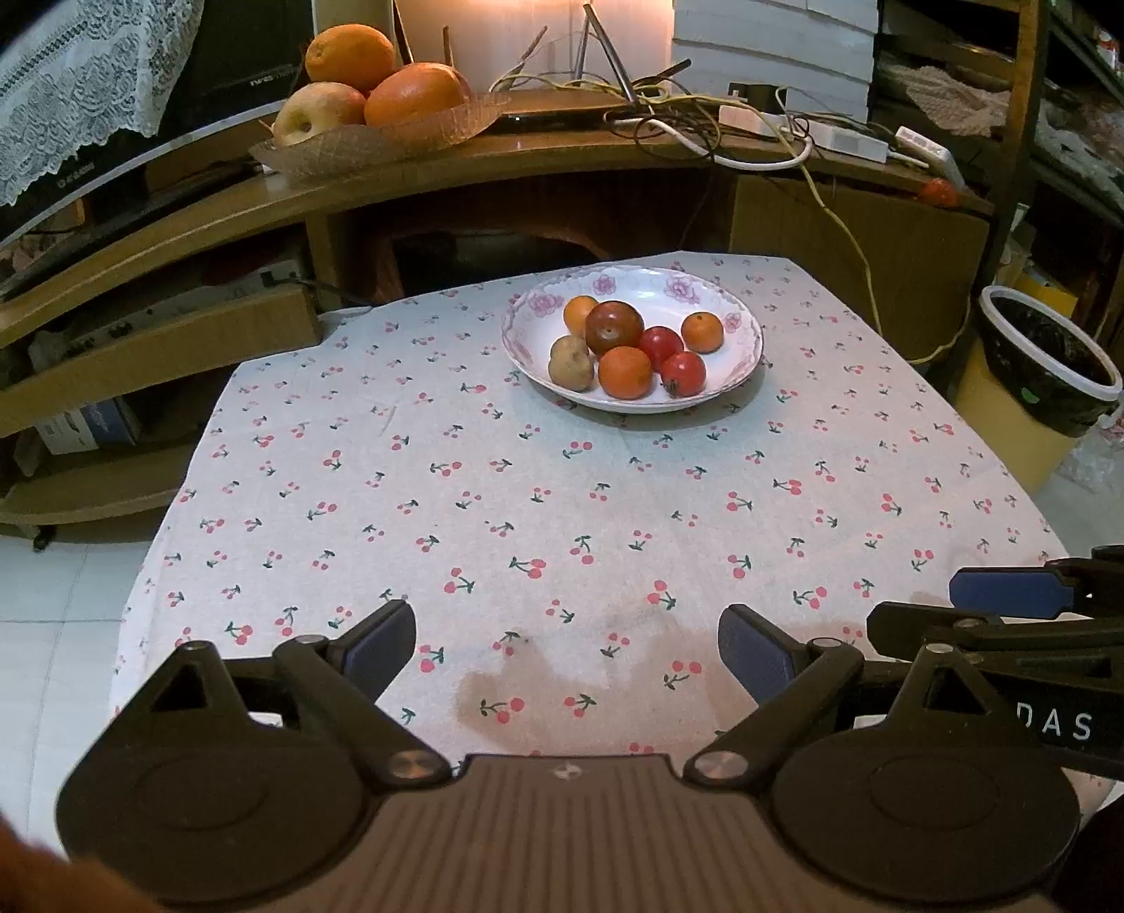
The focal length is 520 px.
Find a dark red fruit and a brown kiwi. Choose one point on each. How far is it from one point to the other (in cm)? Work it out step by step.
Dark red fruit: at (615, 328), depth ≈ 33.8 cm
Brown kiwi: at (571, 364), depth ≈ 32.5 cm
Gap in the image plane ≈ 4.1 cm
Depth gap = 33.8 - 32.5 = 1.3 cm
Total distance = √(gap in the image plane² + depth gap²) = √(4.1² + 1.3²) = 4.3 cm
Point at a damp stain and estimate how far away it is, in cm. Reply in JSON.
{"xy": [533, 689], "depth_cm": 21.8}
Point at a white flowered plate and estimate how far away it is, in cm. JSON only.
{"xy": [744, 350], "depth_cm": 34.6}
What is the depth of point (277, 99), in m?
0.41
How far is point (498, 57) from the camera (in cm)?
59.2
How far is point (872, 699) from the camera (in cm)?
8.1
